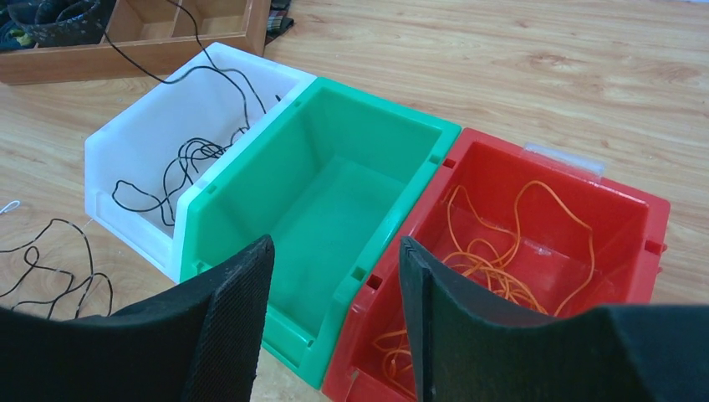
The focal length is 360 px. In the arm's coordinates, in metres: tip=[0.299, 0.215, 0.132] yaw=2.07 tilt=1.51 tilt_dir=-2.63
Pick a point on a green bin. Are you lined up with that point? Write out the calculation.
Green bin: pixel (335, 193)
Where the gripper would land if lowered vertically: (348, 288)
Gap right in the image ≈ -0.020 m
Gap up in the image ≈ 0.117 m
Image right, in the arm's axes = (cos(yaw), sin(yaw)) = (cos(2.07), sin(2.07)) = (-0.479, 0.878)
Image up, in the arm's axes = (-sin(yaw), cos(yaw)) = (-0.878, -0.479)
Move = gap right × image right + gap up × image up = -0.020 × (-0.479, 0.878) + 0.117 × (-0.878, -0.479) = (-0.093, -0.074) m
Target = tip + move = (0.299, 0.215) + (-0.093, -0.074) = (0.206, 0.141) m
Distance to move = √((-0.093)² + (-0.074)²) = 0.119 m
Lined up (within 0.02 m)? 0.119 ≥ 0.02, so no
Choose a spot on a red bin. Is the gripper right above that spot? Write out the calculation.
Red bin: pixel (635, 243)
Where the gripper would land if lowered vertically: (348, 288)
Gap right in the image ≈ 0.152 m
Gap up in the image ≈ 0.021 m
Image right, in the arm's axes = (cos(yaw), sin(yaw)) = (cos(2.07), sin(2.07)) = (-0.479, 0.878)
Image up, in the arm's axes = (-sin(yaw), cos(yaw)) = (-0.878, -0.479)
Move = gap right × image right + gap up × image up = 0.152 × (-0.479, 0.878) + 0.021 × (-0.878, -0.479) = (-0.091, 0.123) m
Target = tip + move = (0.299, 0.215) + (-0.091, 0.123) = (0.208, 0.338) m
Distance to move = √((-0.091)² + 0.123²) = 0.153 m
Lined up (within 0.02 m)? 0.153 ≥ 0.02, so no
